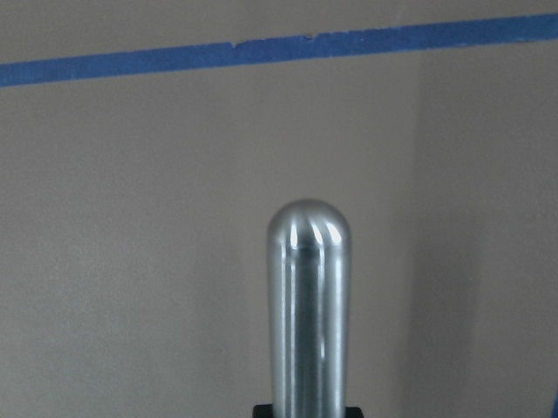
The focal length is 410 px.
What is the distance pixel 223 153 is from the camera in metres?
0.192

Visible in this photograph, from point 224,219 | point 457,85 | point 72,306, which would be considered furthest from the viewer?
point 72,306

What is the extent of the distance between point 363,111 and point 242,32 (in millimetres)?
62

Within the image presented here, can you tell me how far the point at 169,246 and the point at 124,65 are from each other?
3.57 inches

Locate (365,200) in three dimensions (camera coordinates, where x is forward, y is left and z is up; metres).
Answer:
(0.195, -0.042, 0.005)

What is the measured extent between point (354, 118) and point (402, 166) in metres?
0.032

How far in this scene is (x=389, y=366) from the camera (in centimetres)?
23.0

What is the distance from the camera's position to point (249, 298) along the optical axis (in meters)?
0.221

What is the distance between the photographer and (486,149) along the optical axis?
182 millimetres

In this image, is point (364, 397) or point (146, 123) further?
point (364, 397)

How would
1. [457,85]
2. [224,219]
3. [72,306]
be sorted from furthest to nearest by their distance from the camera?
[72,306]
[224,219]
[457,85]

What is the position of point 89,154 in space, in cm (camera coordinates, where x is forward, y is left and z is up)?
(19.8, 9.3, 2.8)

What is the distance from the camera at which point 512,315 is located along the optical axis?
211 mm

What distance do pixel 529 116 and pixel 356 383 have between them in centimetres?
16.8

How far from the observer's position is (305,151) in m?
0.189

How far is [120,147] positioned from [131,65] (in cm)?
3.9

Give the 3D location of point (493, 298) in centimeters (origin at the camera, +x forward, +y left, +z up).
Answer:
(20.8, -11.0, -4.5)

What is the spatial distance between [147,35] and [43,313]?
0.559 ft

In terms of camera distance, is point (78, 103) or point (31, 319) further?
point (31, 319)

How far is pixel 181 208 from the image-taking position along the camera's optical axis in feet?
0.672

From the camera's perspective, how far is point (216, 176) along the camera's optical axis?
197 mm

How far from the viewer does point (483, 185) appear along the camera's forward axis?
18.8 cm
